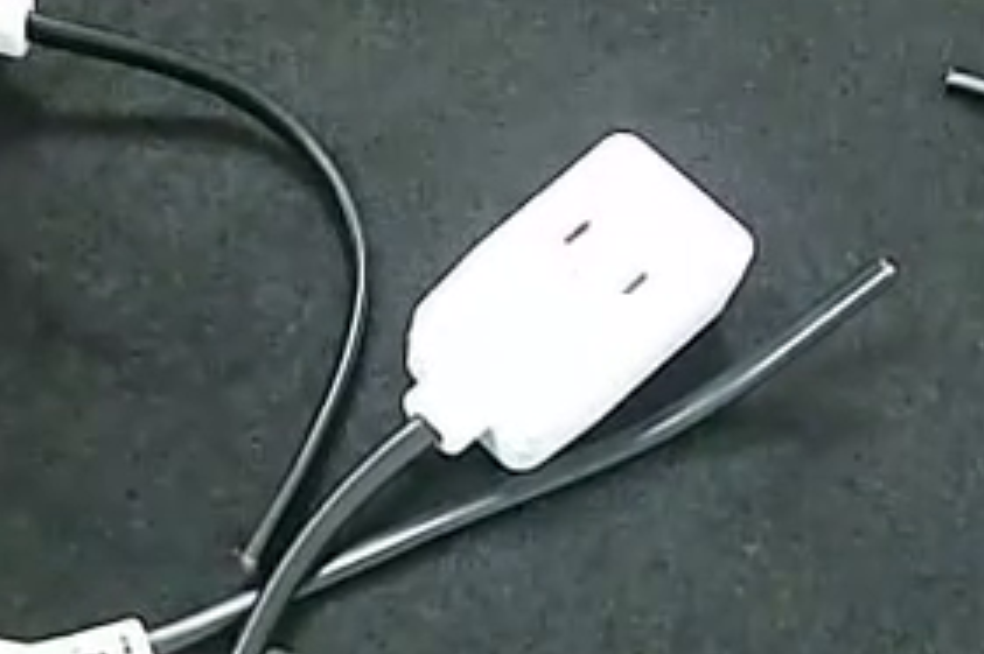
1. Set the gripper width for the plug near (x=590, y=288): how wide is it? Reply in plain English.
In reality, the plug near (x=590, y=288) is 3 centimeters wide.
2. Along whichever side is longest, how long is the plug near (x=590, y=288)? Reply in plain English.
In the real world, the longest dimension of the plug near (x=590, y=288) is about 6 centimeters.
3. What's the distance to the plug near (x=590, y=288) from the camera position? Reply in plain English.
In camera coordinates, the plug near (x=590, y=288) has a depth of 24 centimeters.
